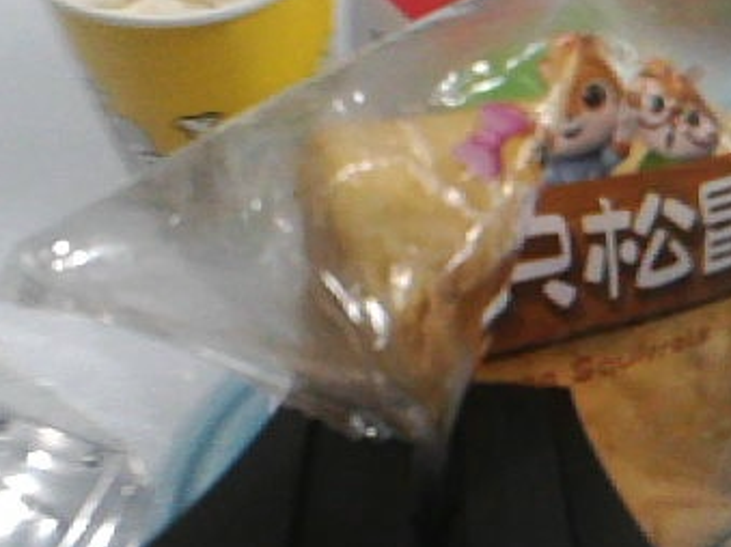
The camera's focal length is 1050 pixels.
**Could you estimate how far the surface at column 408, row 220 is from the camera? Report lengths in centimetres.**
10.1 centimetres

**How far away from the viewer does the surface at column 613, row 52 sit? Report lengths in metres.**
0.117 metres

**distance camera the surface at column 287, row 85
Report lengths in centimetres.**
39.9 centimetres

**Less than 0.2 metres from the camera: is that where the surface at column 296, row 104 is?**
yep

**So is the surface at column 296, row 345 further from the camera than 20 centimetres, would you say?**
nope

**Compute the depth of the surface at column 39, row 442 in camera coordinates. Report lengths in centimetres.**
46.6 centimetres

